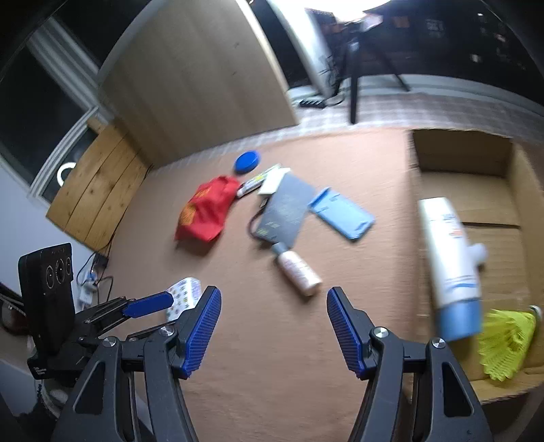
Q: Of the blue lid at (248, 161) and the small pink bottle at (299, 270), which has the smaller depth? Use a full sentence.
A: Of the blue lid at (248, 161) and the small pink bottle at (299, 270), the one in front from the camera's view is the small pink bottle.
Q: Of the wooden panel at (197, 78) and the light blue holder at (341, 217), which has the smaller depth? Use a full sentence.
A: Of the wooden panel at (197, 78) and the light blue holder at (341, 217), the one in front from the camera's view is the light blue holder.
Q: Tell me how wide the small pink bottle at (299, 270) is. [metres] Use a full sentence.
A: The real-world width of the small pink bottle at (299, 270) is close to 0.02 m.
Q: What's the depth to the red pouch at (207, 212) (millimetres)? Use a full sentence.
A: Relative to the camera, the red pouch at (207, 212) sits at a depth of 301 mm.
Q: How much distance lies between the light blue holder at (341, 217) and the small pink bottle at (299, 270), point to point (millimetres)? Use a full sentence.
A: The distance of the light blue holder at (341, 217) from the small pink bottle at (299, 270) is about 80 mm.
